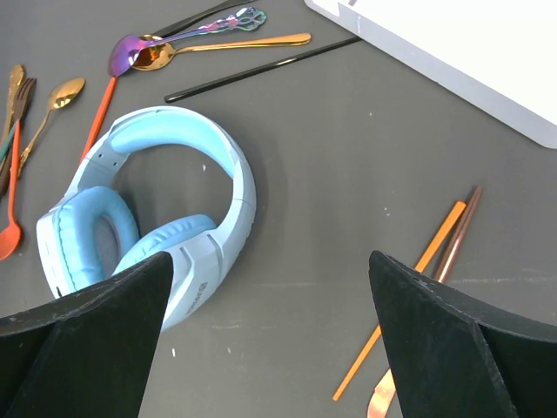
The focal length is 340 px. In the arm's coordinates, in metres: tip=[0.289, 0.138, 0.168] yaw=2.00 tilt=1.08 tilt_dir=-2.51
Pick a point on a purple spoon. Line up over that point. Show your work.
Purple spoon: at (248, 19)
Spot straight below the gripper: (335, 264)
Offset right in the picture ≈ -0.079 m
Offset up in the picture ≈ 0.246 m
Picture right, in the arm's axes = (cos(yaw), sin(yaw)) = (cos(2.00), sin(2.00)) = (-0.416, 0.909)
Picture up, in the arm's axes = (-sin(yaw), cos(yaw)) = (-0.909, -0.416)
Move = offset right × picture right + offset up × picture up = -0.079 × (-0.416, 0.909) + 0.246 × (-0.909, -0.416) = (-0.191, -0.174) m
Target = tip + move = (0.289, 0.138) + (-0.191, -0.174) = (0.098, -0.036) m
Length of the move = √((-0.191)² + (-0.174)²) = 0.258 m
Lined up to begin with (within 0.02 m)? 0.258 ≥ 0.02, so no
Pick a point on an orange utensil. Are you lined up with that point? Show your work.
Orange utensil: at (103, 108)
Spot straight below the gripper: (335, 264)
Offset right in the picture ≈ -0.264 m
Offset up in the picture ≈ 0.180 m
Picture right, in the arm's axes = (cos(yaw), sin(yaw)) = (cos(2.00), sin(2.00)) = (-0.416, 0.909)
Picture up, in the arm's axes = (-sin(yaw), cos(yaw)) = (-0.909, -0.416)
Move = offset right × picture right + offset up × picture up = -0.264 × (-0.416, 0.909) + 0.180 × (-0.909, -0.416) = (-0.054, -0.315) m
Target = tip + move = (0.289, 0.138) + (-0.054, -0.315) = (0.235, -0.177) m
Length of the move = √((-0.054)² + (-0.315)²) = 0.320 m
Lined up (within 0.02 m)? 0.320 ≥ 0.02, so no
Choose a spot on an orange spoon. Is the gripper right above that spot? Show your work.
Orange spoon: at (10, 237)
Spot straight below the gripper: (335, 264)
Offset right in the picture ≈ -0.403 m
Offset up in the picture ≈ 0.034 m
Picture right, in the arm's axes = (cos(yaw), sin(yaw)) = (cos(2.00), sin(2.00)) = (-0.416, 0.909)
Picture up, in the arm's axes = (-sin(yaw), cos(yaw)) = (-0.909, -0.416)
Move = offset right × picture right + offset up × picture up = -0.403 × (-0.416, 0.909) + 0.034 × (-0.909, -0.416) = (0.137, -0.380) m
Target = tip + move = (0.289, 0.138) + (0.137, -0.380) = (0.426, -0.242) m
Length of the move = √(0.137² + (-0.380)²) = 0.404 m
Lined up (within 0.02 m)? 0.404 ≥ 0.02, so no
